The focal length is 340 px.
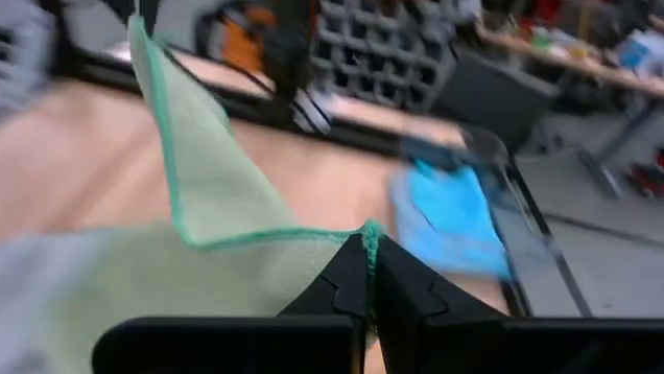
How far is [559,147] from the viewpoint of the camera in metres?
2.703

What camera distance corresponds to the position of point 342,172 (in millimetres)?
557

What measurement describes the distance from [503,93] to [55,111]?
1.864 meters

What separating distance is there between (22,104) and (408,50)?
6.629 feet

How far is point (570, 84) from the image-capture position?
241.7 cm

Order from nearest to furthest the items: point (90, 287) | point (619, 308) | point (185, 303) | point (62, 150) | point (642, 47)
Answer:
point (185, 303) < point (90, 287) < point (62, 150) < point (619, 308) < point (642, 47)

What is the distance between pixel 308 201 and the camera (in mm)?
489

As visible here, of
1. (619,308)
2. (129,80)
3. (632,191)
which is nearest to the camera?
(129,80)

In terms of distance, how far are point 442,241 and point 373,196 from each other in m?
0.126

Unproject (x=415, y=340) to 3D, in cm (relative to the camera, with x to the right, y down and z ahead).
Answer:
(1.5, 2.8, 6.2)

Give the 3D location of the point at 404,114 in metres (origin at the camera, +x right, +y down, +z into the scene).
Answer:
(0.158, -0.158, 0.735)

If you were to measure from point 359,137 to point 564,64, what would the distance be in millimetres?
1933

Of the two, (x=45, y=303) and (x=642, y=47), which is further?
(x=642, y=47)

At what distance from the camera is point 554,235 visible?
1.936 metres

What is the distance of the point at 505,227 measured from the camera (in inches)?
19.30

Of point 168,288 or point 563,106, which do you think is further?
point 563,106

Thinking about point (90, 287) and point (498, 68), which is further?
point (498, 68)

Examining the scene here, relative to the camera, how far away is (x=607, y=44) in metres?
2.233

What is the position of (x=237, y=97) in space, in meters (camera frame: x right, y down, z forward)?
(-0.171, -0.161, 0.610)

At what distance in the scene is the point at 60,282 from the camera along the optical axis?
0.984 feet

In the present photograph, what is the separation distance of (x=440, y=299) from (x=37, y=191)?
495 millimetres

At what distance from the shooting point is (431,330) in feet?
0.179

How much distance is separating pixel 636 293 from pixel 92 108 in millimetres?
2404
